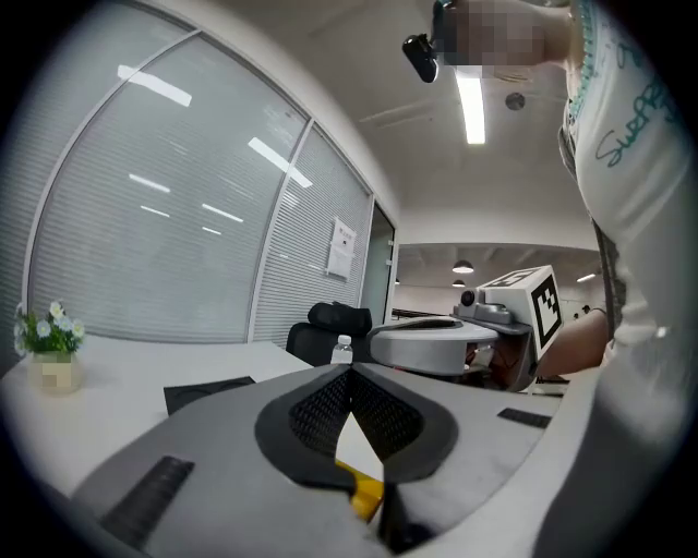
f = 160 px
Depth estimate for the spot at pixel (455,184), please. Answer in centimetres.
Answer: ~245.9 centimetres
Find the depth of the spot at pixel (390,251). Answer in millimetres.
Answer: ~2755 millimetres
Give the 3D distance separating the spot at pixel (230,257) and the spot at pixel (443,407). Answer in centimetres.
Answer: ~95.9 centimetres
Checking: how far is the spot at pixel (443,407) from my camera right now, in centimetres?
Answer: ~4.8 centimetres
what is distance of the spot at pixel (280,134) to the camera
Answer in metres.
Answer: ~0.871 metres
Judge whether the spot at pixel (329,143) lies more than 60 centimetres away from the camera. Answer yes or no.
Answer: yes
